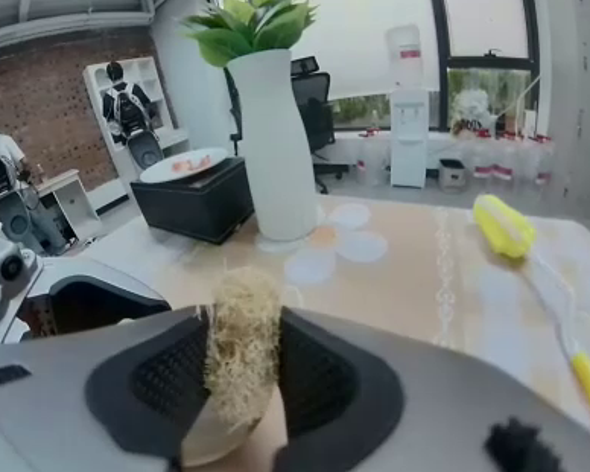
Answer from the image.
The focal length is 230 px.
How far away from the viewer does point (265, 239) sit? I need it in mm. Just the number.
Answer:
325
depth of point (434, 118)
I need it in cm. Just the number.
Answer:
198.0
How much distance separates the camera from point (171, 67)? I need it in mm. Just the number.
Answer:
2545
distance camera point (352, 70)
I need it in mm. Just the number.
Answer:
2062
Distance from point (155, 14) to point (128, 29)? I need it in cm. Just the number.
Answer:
49.1
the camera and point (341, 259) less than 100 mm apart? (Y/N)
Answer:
N.
